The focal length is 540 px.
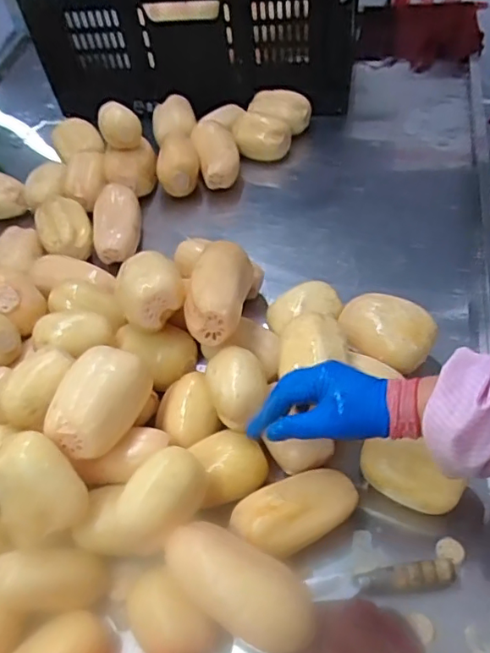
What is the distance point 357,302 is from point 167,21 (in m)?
0.65

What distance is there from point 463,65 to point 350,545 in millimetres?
1009

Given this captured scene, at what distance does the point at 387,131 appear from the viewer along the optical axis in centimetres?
169.9

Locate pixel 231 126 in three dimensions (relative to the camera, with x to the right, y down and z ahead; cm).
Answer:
(-2.1, -32.9, 100.5)

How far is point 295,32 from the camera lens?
40.10 inches

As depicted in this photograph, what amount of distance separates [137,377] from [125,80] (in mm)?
741

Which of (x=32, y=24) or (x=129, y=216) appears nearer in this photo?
(x=129, y=216)

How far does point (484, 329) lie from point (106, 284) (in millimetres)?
528

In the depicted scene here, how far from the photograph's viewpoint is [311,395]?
487mm

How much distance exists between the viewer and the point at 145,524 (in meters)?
0.48

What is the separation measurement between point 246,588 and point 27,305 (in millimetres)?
478

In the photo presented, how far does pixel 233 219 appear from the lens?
3.123ft

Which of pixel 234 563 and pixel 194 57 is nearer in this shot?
pixel 234 563

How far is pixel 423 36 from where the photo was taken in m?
1.31

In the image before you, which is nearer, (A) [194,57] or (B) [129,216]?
(B) [129,216]

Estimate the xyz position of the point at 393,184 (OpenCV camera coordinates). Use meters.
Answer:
(0.255, -0.230, 0.971)

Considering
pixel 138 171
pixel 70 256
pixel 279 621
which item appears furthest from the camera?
pixel 138 171

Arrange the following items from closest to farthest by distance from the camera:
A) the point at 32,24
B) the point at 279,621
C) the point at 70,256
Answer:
the point at 279,621 < the point at 70,256 < the point at 32,24

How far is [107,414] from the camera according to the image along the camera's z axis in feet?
1.82

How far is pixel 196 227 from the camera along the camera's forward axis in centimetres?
98.5

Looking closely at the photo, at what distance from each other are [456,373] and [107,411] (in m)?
0.34

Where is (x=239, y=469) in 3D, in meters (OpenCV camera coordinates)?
(-0.007, 0.158, 0.567)

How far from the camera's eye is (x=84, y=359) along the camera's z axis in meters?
0.58
